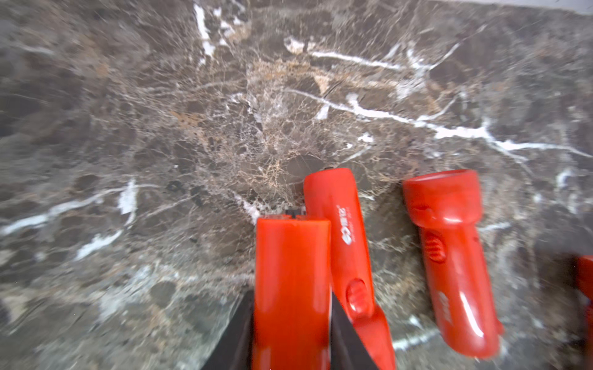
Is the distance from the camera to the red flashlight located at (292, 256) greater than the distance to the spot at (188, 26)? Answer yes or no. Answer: no
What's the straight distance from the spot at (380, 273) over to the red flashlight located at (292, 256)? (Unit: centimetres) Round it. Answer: roughly 13 cm
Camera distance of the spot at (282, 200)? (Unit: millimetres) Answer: roughly 159 mm
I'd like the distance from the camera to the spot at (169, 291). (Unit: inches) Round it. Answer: roughly 6 in
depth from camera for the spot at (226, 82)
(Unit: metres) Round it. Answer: roughly 0.16 m
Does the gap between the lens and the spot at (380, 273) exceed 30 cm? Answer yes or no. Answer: no
